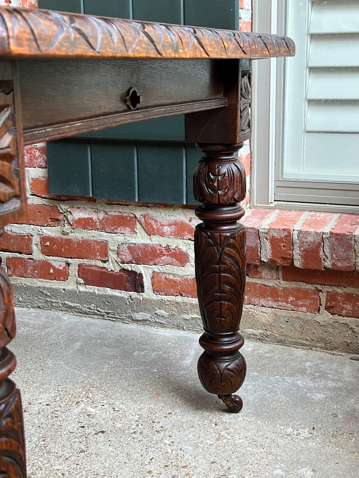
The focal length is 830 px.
The weathered brick at (282, 297) lies at roughly 2.07 m from the camera.
The distance from the carved corner block at (245, 99) to the carved acanthus leaf at (220, 278) is 0.37 m.
Along the camera's viewing axis, the carved corner block at (245, 99) is 1.67 m out.
Measured from the camera, the table leg at (220, 269) is 1.72 m away.
Between the spot at pixel (219, 259) and the spot at pixel (159, 233), the one closer to the camera is the spot at pixel (219, 259).
From the lens, the carved acanthus leaf at (220, 278) is about 1.72 m away.
Of the spot at pixel (233, 305) and the spot at pixel (1, 334), the one in front from the camera's view is the spot at pixel (1, 334).
